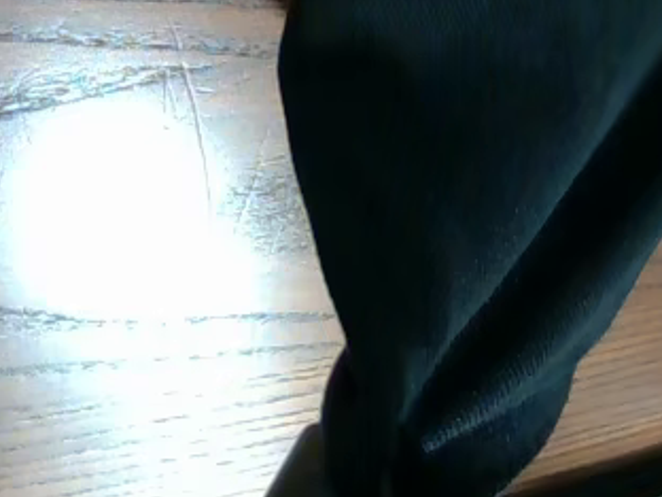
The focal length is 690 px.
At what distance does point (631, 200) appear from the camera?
207mm

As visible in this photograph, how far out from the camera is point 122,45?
144 millimetres

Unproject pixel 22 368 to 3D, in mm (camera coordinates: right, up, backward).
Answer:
(-79, -31, -182)

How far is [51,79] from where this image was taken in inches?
5.64

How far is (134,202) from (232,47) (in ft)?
0.144

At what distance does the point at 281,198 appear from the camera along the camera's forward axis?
179 millimetres

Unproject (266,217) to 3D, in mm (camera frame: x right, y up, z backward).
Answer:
(-17, 8, -180)

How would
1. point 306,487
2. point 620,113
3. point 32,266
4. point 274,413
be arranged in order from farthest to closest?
1. point 274,413
2. point 620,113
3. point 32,266
4. point 306,487

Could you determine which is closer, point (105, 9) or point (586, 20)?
point (105, 9)

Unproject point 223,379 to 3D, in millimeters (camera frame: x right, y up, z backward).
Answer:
(-31, -38, -208)

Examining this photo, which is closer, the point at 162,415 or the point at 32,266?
the point at 32,266

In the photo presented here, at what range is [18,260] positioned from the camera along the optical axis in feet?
0.539

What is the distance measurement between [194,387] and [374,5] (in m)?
0.119

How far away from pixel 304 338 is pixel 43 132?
0.314 ft

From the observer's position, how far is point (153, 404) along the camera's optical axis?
20.4 cm

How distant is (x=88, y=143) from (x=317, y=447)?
0.099m

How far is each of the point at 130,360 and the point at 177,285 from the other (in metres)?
0.027

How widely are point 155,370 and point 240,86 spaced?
8.6cm

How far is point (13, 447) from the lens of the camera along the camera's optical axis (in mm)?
196

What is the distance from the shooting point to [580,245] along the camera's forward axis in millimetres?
203

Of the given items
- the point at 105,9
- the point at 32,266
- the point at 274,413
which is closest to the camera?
the point at 105,9

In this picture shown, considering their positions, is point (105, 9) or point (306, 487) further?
point (105, 9)

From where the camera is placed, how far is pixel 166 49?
14.7 cm
